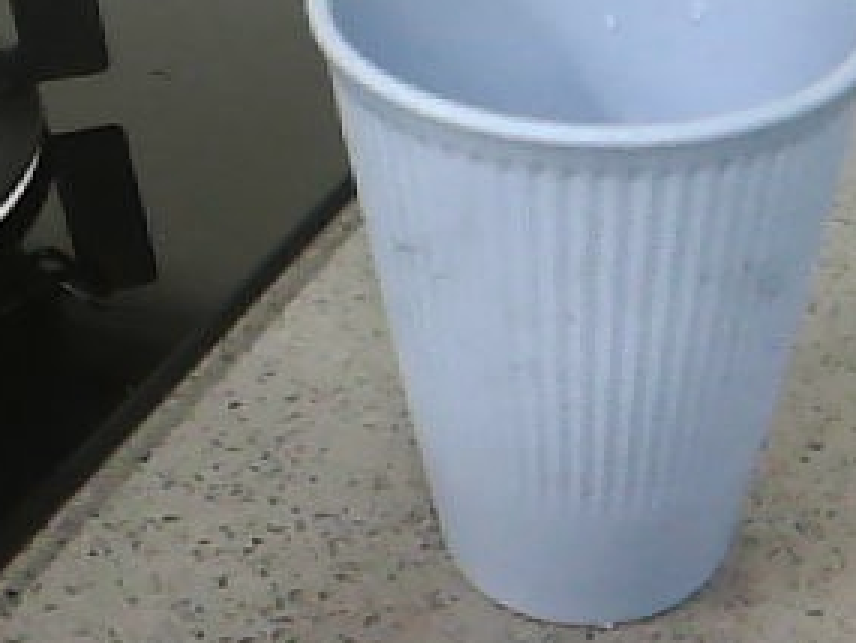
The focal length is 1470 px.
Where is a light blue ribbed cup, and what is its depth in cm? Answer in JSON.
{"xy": [599, 82], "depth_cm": 25.9}
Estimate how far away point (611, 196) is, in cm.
18.9
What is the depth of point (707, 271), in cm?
20.2
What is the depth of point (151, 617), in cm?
26.0
